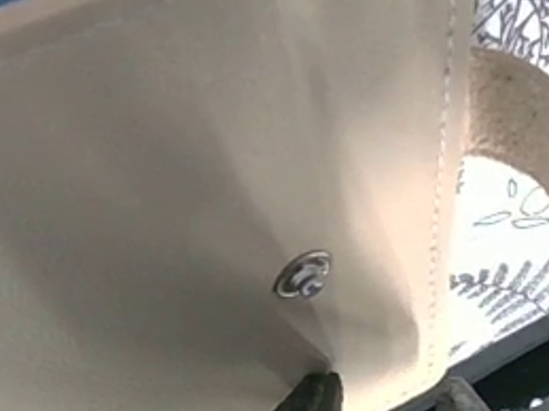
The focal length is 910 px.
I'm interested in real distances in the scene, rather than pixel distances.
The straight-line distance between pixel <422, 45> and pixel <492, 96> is 3.0 cm.
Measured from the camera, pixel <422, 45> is 10.2 cm away.
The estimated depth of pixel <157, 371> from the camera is 12.2 cm.
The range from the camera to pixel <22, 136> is 8.9 cm.
